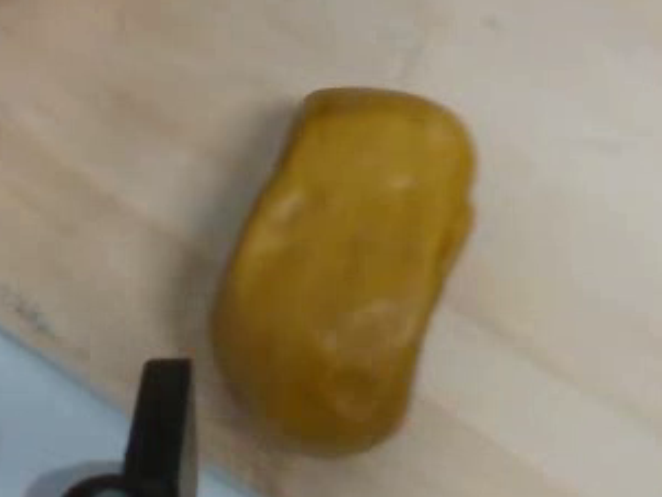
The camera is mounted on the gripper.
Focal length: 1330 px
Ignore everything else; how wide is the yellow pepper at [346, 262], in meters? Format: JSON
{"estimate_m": 0.049}
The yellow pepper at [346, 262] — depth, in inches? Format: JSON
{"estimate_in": 12.1}
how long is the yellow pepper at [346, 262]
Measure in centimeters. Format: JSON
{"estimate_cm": 8.9}
